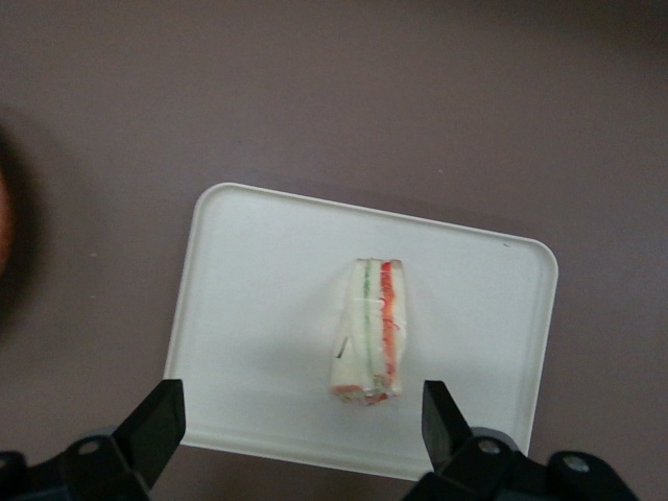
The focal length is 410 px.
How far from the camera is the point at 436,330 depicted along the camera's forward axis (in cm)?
42.1

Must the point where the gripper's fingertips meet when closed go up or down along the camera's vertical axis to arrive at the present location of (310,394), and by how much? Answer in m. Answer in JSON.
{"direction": "down", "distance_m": 0.089}

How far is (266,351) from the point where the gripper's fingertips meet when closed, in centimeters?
25.9

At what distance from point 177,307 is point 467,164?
0.334 metres

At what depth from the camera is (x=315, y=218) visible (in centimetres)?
41.7

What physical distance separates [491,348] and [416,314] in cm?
8.6

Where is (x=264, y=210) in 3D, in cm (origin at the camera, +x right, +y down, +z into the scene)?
(-7.4, -4.7, 41.5)

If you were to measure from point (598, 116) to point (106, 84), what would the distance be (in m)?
0.520

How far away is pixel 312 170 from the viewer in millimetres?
420

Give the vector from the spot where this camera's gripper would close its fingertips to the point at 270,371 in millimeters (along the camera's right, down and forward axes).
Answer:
(-55, 65, 248)

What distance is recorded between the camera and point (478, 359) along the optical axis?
422mm

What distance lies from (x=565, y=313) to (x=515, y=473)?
386 mm

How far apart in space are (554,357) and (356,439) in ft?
0.743

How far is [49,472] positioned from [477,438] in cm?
11.0

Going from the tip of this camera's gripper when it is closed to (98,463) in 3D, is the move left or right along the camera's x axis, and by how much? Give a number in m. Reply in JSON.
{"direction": "left", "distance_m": 0.046}

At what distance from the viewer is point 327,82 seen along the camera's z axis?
0.423 m

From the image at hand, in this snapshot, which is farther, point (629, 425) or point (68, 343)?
point (629, 425)

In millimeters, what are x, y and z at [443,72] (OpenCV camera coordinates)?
(113, -195, 429)

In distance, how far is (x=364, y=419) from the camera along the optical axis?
0.416m

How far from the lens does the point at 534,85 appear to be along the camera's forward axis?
43.3 cm

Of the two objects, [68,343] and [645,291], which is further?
[645,291]

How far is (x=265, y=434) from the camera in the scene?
41.0 centimetres

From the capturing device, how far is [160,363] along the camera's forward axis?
1.338ft

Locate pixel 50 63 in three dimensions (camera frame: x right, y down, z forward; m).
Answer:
(-0.291, -0.196, 0.410)
